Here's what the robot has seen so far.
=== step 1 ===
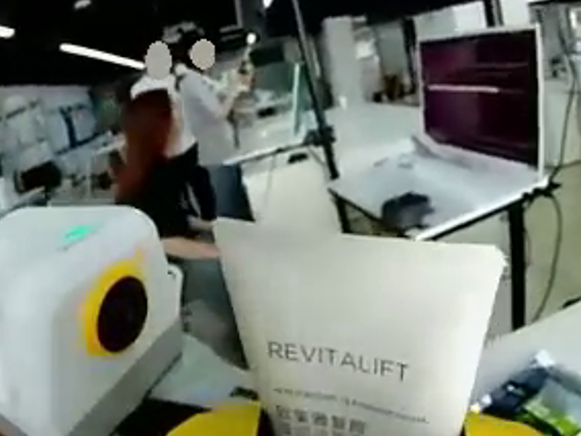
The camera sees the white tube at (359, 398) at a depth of 0.086 metres.
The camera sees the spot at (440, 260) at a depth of 0.076 metres.
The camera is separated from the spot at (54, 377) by 0.095 metres.
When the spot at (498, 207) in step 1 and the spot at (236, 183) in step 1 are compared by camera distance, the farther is the spot at (236, 183) in step 1.
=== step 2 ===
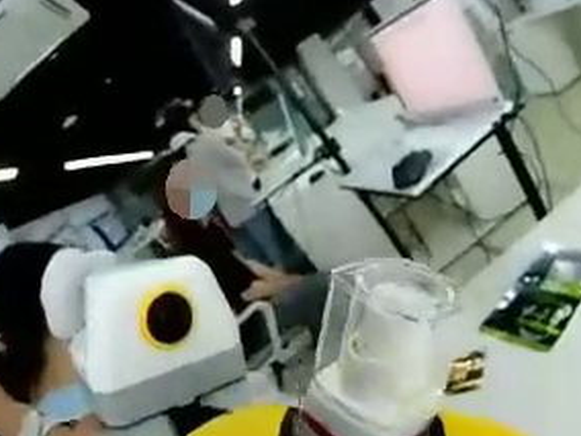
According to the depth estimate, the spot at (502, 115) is 0.655 metres from the camera.
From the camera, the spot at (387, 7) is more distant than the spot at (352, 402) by 4.464 metres.
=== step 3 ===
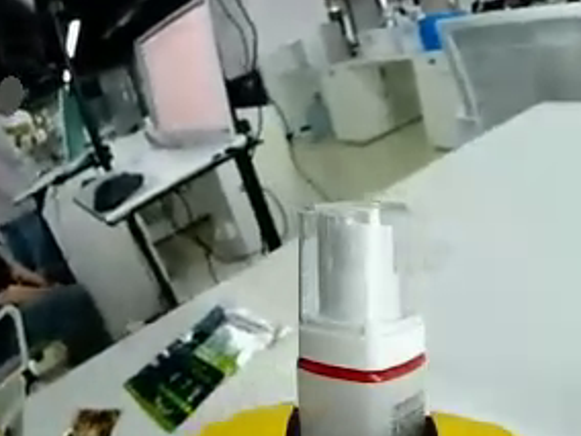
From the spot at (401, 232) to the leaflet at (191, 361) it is 0.361 metres.
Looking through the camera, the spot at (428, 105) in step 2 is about 0.868 metres away.
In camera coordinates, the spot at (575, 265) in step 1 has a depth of 1.867 metres.
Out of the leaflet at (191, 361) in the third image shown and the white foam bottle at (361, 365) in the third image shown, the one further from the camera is the leaflet.
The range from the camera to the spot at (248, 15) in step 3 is 4.189 metres.
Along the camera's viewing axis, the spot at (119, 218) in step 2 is 5.114 metres out.
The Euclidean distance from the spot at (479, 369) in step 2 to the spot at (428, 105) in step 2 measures 0.623 metres.
